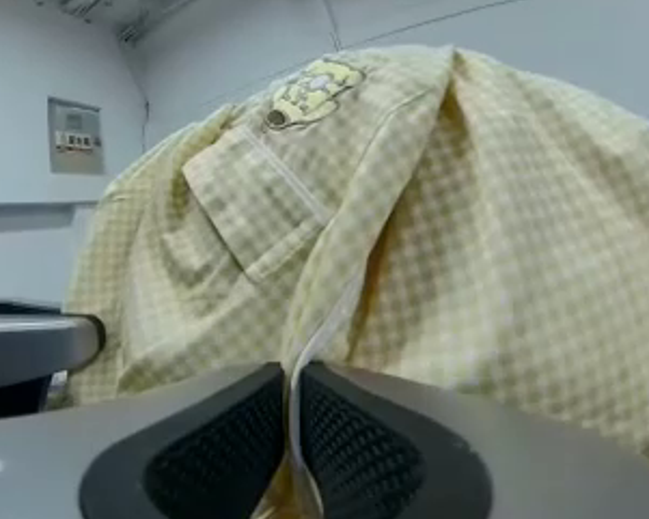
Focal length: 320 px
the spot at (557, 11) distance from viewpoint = 4.9 feet.
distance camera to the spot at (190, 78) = 7.4 feet.
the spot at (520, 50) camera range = 5.3 feet.
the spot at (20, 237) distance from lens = 5.1 feet.
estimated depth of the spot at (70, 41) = 5.6 feet.
